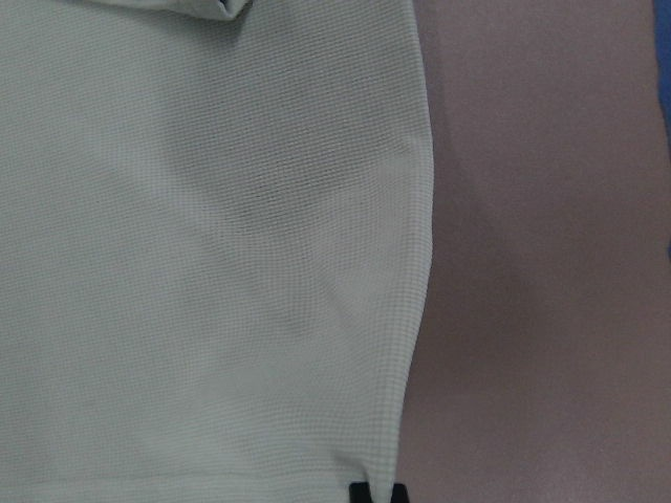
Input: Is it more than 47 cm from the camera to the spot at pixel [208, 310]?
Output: Nope
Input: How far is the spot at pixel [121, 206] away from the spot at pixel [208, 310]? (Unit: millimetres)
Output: approx 69 mm
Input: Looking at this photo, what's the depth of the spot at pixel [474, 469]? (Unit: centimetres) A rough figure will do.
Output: 22 cm or so.
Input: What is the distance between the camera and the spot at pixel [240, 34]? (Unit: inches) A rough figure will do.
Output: Maybe 9 in.
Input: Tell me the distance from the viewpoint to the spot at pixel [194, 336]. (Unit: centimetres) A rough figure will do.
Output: 24 cm, roughly.
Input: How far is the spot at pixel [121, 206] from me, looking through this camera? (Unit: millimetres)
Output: Looks like 244 mm.
